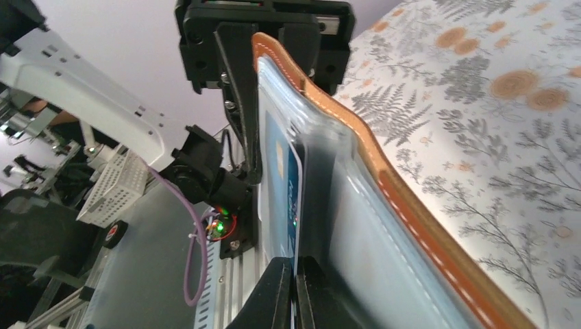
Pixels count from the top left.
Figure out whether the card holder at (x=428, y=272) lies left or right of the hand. right
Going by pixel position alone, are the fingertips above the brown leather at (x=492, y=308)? yes
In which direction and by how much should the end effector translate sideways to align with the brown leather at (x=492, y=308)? 30 millimeters right
